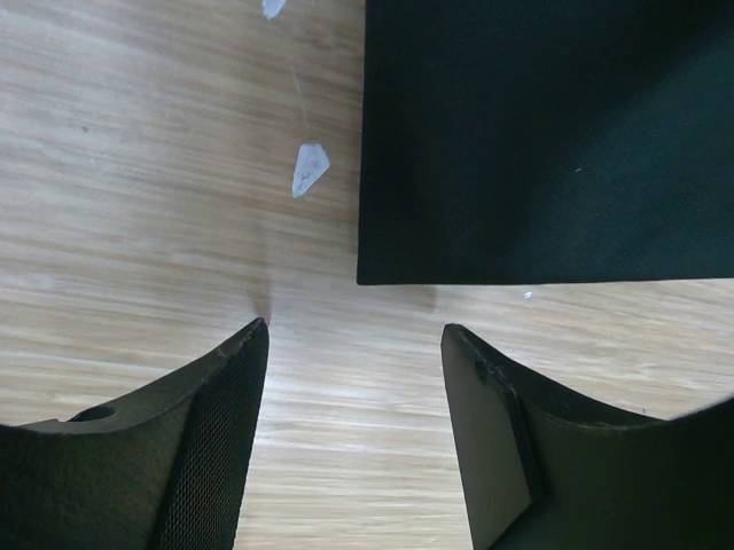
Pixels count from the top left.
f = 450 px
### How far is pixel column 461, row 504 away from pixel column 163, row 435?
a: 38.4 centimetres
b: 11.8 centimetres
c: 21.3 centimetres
c: 21.3 centimetres

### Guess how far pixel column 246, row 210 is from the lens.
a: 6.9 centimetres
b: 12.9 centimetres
b: 12.9 centimetres

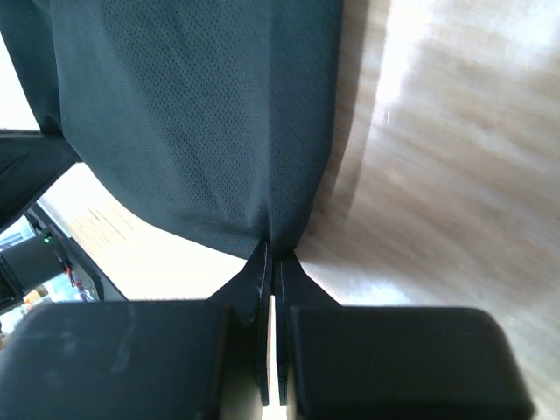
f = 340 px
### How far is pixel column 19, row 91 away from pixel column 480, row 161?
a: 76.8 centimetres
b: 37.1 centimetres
b: 37.1 centimetres

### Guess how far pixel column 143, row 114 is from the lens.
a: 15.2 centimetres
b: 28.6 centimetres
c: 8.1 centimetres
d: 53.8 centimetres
a: 15.2 centimetres

